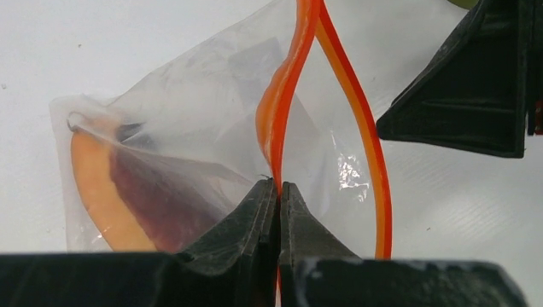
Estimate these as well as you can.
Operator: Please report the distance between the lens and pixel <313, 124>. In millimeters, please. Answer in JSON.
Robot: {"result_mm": 367}
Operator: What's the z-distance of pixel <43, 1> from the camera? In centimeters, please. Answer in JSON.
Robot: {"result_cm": 38.1}
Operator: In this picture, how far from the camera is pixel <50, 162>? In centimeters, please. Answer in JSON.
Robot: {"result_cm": 33.7}
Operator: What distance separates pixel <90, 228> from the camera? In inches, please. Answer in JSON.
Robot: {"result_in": 12.6}
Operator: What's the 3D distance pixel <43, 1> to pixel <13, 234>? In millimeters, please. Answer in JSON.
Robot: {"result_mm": 230}
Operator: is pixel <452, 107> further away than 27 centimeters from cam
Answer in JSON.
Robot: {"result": false}
